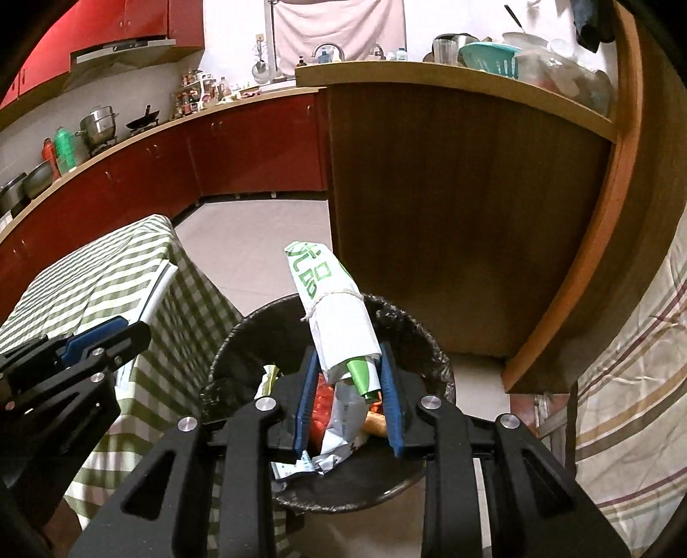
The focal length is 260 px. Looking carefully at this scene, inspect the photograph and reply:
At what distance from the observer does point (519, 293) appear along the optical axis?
53.3 cm

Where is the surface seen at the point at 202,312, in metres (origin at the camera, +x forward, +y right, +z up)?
(0.371, -0.230, -0.038)

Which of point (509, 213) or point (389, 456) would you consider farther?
point (509, 213)

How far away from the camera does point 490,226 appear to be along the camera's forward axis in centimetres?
45.1

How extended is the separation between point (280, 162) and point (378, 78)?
1.456 m

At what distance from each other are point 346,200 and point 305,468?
0.448 metres

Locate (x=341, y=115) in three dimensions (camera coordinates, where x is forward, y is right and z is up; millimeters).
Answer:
(379, -10, 294)

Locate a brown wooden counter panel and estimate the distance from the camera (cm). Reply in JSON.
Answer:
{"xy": [463, 206], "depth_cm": 44.1}

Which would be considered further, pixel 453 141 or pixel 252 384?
pixel 453 141

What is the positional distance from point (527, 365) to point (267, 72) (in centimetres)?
248.8

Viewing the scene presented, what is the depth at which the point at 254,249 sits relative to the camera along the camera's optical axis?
1344 millimetres

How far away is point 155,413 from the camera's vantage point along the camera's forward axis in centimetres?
14.7

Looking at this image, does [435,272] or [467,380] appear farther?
[467,380]

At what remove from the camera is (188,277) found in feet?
1.098

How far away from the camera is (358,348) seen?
0.102 meters

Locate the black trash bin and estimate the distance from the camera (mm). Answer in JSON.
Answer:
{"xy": [411, 330], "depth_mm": 257}

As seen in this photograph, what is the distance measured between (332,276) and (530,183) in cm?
45.4

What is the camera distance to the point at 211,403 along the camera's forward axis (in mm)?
192

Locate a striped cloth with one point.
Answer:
(635, 386)

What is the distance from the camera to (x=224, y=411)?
0.197 meters
